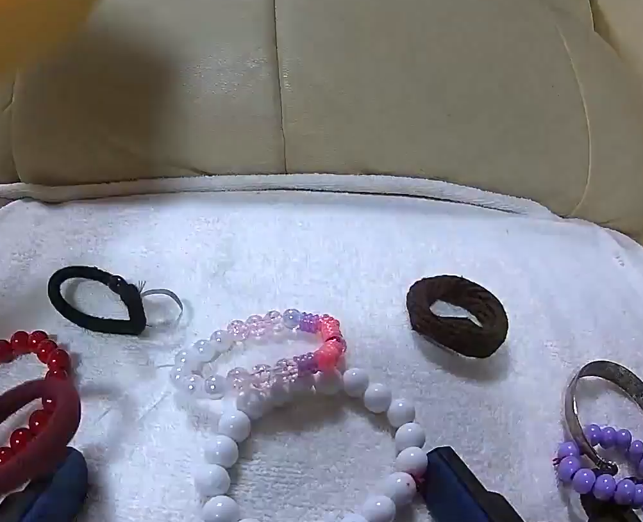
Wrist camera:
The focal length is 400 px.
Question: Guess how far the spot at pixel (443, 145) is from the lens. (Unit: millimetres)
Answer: 270 mm

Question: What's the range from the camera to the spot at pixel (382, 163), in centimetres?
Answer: 27 cm

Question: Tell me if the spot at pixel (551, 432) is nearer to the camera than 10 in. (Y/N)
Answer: Y

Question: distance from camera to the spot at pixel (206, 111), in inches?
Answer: 10 in

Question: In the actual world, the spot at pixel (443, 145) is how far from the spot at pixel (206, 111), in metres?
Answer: 0.17 m

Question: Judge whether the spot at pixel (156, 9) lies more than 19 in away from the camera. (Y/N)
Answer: N

